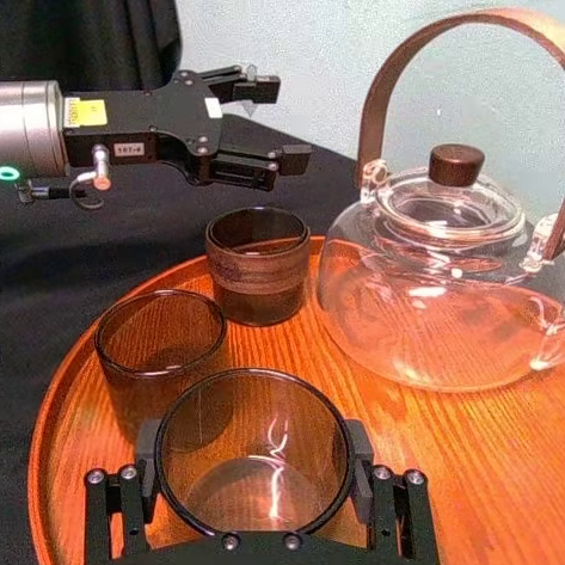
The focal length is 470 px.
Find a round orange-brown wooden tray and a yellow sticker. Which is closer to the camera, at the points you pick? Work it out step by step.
Round orange-brown wooden tray: pixel (517, 460), depth ≈ 23.4 cm
Yellow sticker: pixel (83, 112), depth ≈ 29.2 cm
Comparison: 23.4 < 29.2
Closer to the camera: round orange-brown wooden tray
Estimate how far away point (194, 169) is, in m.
0.295
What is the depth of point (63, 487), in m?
0.231
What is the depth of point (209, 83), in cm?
33.3
